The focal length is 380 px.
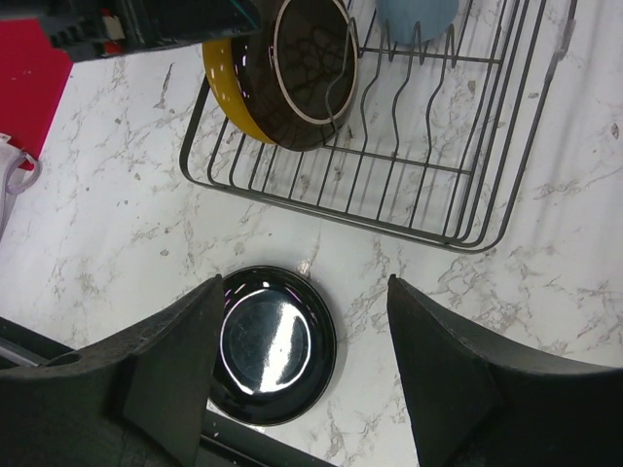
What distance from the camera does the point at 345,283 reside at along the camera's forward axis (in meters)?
0.37

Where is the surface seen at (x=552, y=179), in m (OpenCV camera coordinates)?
(0.218, -0.049, 0.339)

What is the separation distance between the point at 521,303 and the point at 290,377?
219 mm

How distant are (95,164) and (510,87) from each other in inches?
18.93

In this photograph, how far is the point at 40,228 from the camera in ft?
1.60

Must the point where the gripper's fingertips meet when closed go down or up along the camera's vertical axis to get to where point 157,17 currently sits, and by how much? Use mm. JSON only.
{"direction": "up", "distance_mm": 125}

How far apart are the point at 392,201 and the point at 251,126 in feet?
0.50

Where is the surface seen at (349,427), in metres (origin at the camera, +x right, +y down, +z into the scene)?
(0.037, 0.179, 0.350)

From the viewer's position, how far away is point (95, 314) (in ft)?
1.45

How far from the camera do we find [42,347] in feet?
1.50

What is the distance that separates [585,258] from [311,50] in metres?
0.29

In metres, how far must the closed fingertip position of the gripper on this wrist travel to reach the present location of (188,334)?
0.06

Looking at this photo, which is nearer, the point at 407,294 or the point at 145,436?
the point at 145,436

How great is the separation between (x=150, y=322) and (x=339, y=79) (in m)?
0.30

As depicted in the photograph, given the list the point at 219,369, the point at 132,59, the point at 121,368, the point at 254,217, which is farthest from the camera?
the point at 132,59

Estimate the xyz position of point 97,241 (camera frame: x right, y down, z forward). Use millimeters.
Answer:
(-257, 9, 459)

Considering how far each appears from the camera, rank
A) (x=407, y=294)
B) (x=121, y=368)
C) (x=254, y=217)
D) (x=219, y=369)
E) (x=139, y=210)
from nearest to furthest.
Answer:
(x=121, y=368) < (x=407, y=294) < (x=219, y=369) < (x=254, y=217) < (x=139, y=210)

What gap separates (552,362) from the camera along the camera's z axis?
0.07m

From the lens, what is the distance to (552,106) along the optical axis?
0.35m

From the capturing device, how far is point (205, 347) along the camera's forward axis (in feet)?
0.40

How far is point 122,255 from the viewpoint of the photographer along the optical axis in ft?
1.46

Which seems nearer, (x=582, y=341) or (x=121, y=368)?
(x=121, y=368)

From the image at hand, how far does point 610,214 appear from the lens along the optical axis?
32.2cm

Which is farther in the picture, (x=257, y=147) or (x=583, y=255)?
(x=257, y=147)

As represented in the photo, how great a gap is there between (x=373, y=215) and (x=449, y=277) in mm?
92

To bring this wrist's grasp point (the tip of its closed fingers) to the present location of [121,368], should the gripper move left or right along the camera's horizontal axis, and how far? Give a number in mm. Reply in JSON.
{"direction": "left", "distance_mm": 32}

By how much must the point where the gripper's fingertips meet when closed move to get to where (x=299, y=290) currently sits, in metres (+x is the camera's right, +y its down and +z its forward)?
(-0.008, 0.033, 0.214)
